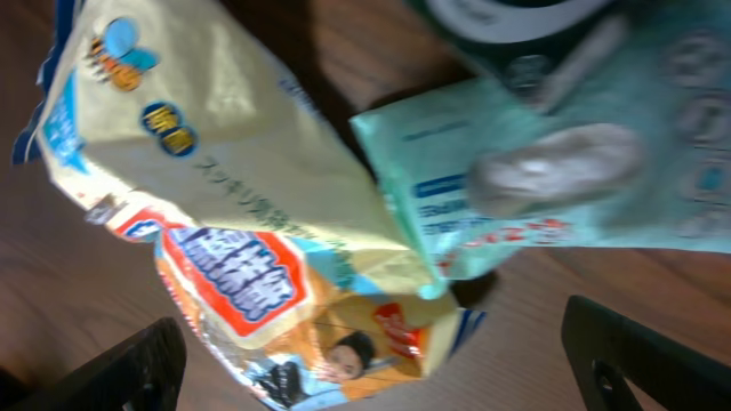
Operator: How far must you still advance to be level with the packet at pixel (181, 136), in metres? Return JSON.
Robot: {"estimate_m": 0.044}
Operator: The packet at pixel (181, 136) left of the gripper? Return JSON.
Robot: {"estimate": true}
